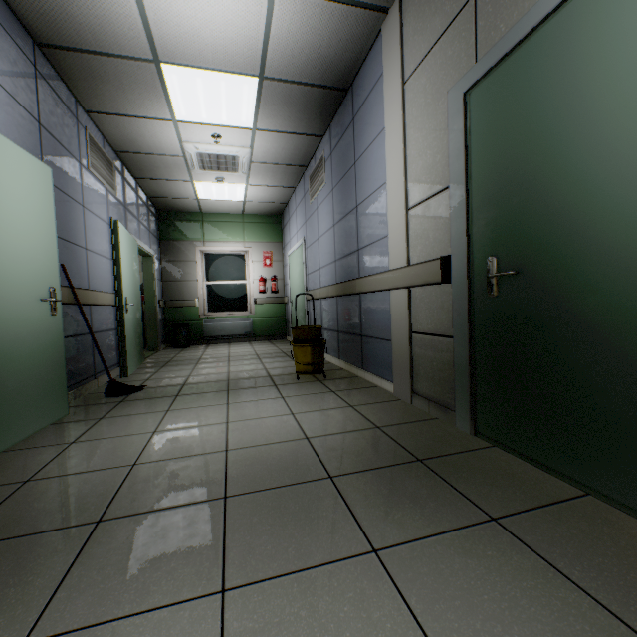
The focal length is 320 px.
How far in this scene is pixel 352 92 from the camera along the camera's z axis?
355cm

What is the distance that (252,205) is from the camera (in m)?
7.53

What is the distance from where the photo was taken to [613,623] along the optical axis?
82 cm

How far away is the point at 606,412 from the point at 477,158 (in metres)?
1.45

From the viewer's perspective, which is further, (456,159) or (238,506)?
(456,159)

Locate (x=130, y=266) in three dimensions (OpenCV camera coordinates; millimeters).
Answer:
(-2766, -770, 4695)

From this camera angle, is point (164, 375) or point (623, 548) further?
point (164, 375)

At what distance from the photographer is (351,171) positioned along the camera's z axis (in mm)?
3689

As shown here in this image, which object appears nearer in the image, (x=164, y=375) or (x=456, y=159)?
(x=456, y=159)

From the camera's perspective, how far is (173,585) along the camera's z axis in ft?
3.25

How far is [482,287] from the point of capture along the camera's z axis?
1.86 meters

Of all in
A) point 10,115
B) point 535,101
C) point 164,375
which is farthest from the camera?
point 164,375

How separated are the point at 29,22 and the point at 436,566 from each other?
456 centimetres

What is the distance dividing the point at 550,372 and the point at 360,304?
226 cm

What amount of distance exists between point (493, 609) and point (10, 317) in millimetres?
2885

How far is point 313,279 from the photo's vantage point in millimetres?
5625

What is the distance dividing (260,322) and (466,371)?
6835 millimetres

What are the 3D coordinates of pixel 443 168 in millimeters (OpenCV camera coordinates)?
(847, -1016, 2160)

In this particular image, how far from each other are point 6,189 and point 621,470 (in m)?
3.64

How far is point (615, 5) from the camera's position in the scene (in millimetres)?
1177

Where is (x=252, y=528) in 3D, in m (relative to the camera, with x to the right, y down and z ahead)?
(-0.26, 0.81, 1.24)

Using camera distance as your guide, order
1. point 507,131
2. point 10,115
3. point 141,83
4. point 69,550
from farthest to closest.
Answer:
1. point 141,83
2. point 10,115
3. point 507,131
4. point 69,550

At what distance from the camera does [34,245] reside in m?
2.34
